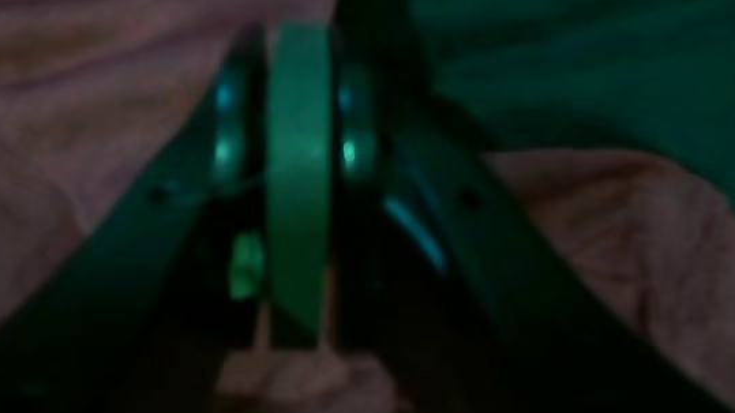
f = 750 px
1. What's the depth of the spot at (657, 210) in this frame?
Approximately 18.1 cm
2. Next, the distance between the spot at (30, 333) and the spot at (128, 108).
Approximately 13.5 cm
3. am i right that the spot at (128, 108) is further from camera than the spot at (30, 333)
Yes
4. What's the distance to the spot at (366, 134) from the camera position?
Approximately 8.9 cm
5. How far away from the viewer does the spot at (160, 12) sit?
Approximately 18.5 cm
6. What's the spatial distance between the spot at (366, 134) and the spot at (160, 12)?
Approximately 11.7 cm
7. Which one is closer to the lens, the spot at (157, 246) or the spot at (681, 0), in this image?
The spot at (157, 246)
